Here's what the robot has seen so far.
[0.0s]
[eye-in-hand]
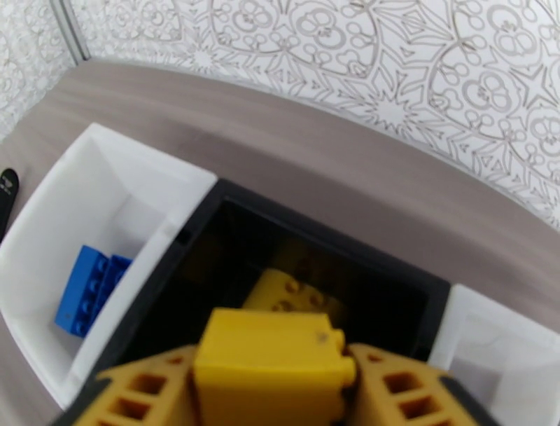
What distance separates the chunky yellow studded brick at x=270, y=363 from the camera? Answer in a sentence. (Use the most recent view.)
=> That's 69 mm.
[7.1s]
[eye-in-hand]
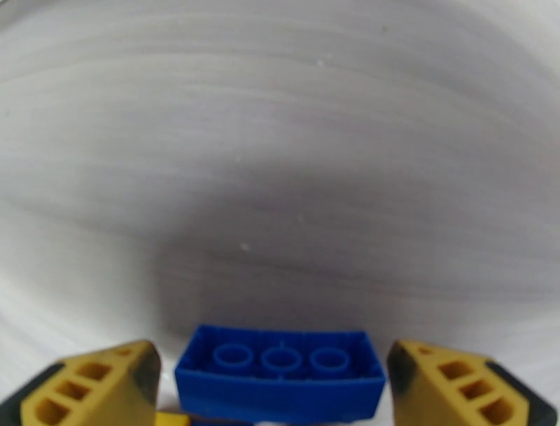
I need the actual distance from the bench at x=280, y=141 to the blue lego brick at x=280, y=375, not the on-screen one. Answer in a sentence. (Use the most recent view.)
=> They're about 72 mm apart.
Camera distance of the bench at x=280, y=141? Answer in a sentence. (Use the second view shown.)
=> The camera is 92 mm from the bench at x=280, y=141.
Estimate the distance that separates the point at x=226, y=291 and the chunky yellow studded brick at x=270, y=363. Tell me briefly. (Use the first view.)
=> Around 115 mm, point to point.
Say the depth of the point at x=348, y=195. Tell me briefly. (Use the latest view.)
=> Maybe 94 mm.
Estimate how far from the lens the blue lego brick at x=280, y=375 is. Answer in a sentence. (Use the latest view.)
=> I'd estimate 75 mm.
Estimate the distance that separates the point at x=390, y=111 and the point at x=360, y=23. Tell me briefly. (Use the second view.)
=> Looks like 35 mm.
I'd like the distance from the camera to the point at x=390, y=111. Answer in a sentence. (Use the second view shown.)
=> Its depth is about 89 mm.
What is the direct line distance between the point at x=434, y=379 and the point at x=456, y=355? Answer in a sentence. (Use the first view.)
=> That's roughly 124 mm.
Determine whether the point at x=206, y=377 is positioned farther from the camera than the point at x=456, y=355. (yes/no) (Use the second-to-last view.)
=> no
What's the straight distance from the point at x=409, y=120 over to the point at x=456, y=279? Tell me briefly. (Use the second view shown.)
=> Best guess: 63 mm.
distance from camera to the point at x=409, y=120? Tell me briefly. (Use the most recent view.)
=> Somewhere near 89 mm.
